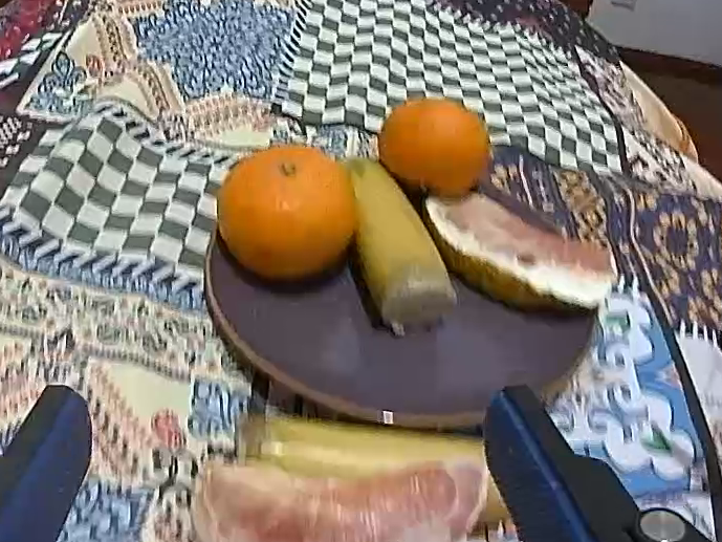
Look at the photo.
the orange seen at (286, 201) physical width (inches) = 2.6
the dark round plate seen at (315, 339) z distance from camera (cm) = 28.8
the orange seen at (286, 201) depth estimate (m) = 0.288
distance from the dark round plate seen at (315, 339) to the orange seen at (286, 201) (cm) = 6.3
